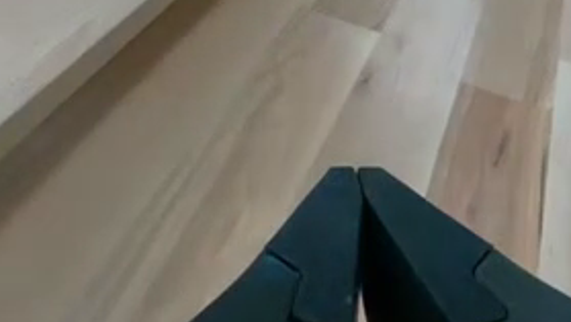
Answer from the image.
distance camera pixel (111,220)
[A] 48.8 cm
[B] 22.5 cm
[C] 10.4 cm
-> B
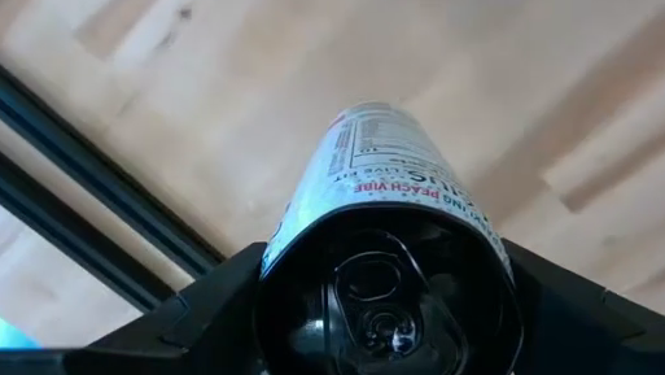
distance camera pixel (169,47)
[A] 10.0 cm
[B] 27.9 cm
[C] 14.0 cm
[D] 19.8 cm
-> B
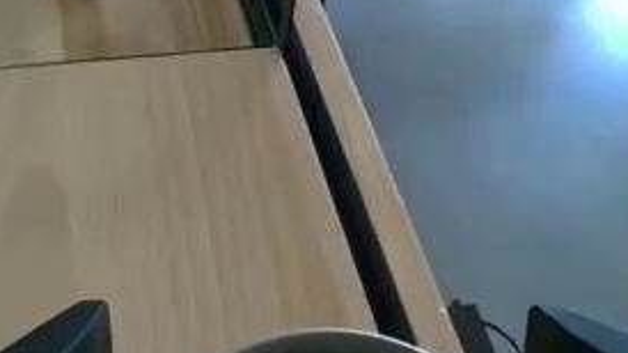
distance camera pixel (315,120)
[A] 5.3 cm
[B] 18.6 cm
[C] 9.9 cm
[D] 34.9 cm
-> D
